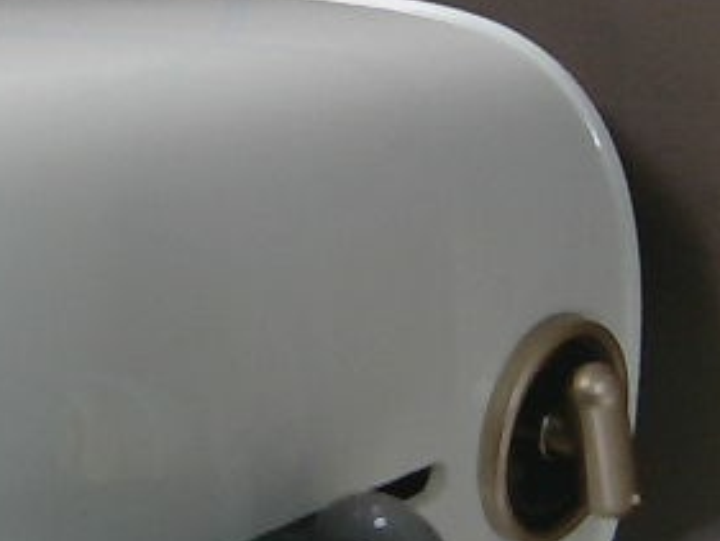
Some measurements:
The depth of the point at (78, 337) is 14.7cm.
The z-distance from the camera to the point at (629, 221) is 22.4cm.
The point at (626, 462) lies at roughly 20.6cm from the camera.
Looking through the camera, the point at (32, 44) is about 17.4cm away.
